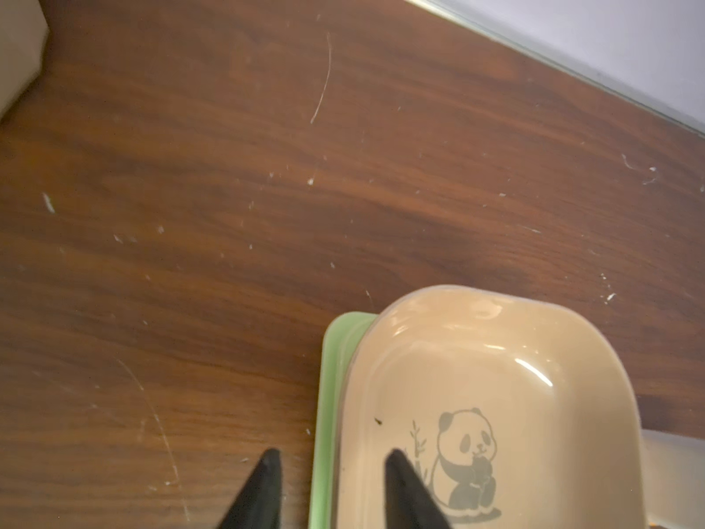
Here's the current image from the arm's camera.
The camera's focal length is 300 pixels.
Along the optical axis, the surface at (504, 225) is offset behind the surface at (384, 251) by 0.048 metres.
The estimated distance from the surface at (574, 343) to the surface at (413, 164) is 0.144 metres.
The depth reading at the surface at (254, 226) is 0.172 metres.
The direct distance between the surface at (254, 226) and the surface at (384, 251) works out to 0.086 metres.
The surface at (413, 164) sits 0.229 metres from the camera.
